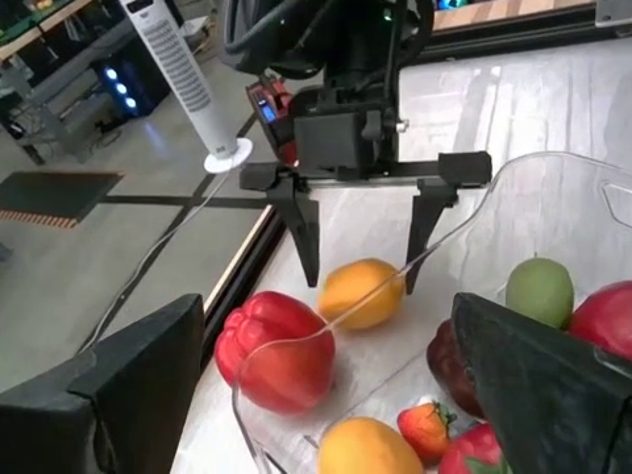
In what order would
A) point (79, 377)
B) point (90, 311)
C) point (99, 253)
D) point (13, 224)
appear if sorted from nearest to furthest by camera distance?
point (79, 377) < point (90, 311) < point (99, 253) < point (13, 224)

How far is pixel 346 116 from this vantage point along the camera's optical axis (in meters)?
0.248

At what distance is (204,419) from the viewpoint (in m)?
0.353

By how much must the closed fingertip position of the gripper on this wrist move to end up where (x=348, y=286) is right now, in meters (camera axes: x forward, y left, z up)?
(0.231, -0.022, -0.019)

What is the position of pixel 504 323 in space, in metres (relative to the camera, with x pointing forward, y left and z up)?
(0.088, -0.038, -0.017)

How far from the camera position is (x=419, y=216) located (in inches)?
11.69

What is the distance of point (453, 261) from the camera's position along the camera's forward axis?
38.7 cm

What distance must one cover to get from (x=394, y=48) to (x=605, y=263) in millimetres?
233

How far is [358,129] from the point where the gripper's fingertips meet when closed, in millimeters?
164

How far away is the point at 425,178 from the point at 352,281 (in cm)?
10.2

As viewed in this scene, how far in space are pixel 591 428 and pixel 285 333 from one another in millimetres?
238

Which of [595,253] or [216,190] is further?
[216,190]

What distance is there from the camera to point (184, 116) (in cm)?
299.8

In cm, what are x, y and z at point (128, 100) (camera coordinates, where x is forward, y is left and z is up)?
(321.5, 146.1, 105.9)

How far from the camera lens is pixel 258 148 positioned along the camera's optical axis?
2363 mm

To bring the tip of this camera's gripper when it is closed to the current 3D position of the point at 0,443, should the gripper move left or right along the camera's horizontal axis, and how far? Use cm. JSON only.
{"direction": "left", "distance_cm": 3.5}

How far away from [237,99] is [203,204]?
3.585 ft

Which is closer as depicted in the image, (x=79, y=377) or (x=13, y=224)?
(x=79, y=377)

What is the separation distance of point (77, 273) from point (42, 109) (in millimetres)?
1518

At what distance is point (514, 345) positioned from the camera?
0.271 feet

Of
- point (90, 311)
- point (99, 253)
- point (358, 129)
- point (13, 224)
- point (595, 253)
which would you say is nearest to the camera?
point (358, 129)

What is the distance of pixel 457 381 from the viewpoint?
258 mm

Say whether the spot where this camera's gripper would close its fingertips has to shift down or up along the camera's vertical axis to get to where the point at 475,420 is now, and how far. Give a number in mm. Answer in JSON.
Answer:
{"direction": "down", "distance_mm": 98}

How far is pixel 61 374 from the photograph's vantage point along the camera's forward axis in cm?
6.3

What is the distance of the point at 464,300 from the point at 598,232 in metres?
0.325

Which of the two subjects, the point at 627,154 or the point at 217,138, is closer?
the point at 627,154

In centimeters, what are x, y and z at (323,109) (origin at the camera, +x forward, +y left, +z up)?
(27.3, -0.4, 8.1)
